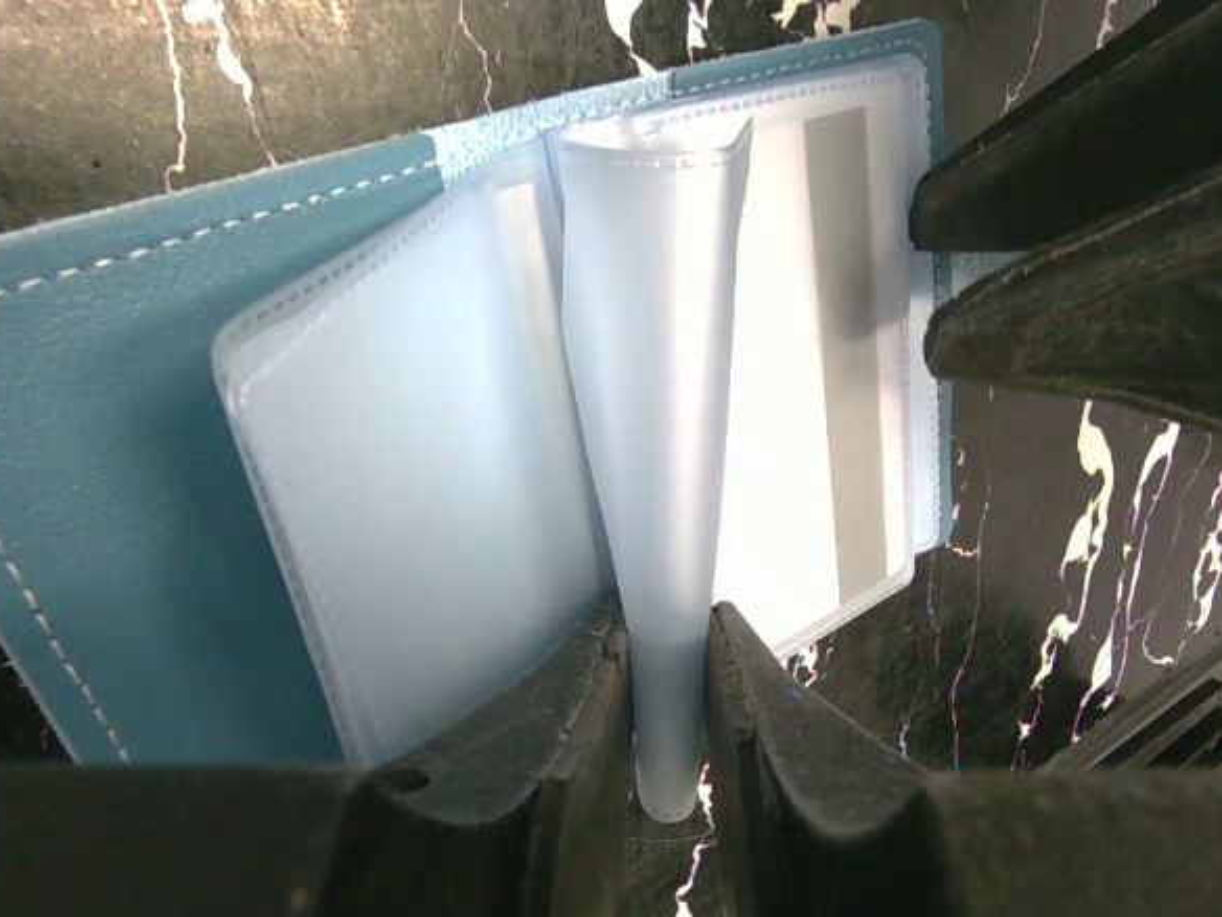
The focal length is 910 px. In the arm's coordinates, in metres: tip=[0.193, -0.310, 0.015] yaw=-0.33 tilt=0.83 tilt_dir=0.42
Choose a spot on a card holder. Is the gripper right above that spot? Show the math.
Card holder: pixel (57, 449)
Spot straight below the gripper: (634, 602)
Offset right in the picture: about -0.076 m
Offset up in the picture: about 0.044 m
Picture right, in the arm's axes = (cos(yaw), sin(yaw)) = (cos(-0.33), sin(-0.33)) = (0.946, -0.324)
Picture up, in the arm's axes = (-sin(yaw), cos(yaw)) = (0.324, 0.946)
Move = offset right * picture right + offset up * picture up = -0.076 * (0.946, -0.324) + 0.044 * (0.324, 0.946) = (-0.058, 0.066) m
Target = tip + move = (0.193, -0.310) + (-0.058, 0.066) = (0.135, -0.244) m
Distance to move = sqrt((-0.058)^2 + 0.066^2) = 0.088 m
Lined up (within 0.02 m)? 0.088 >= 0.02, so no
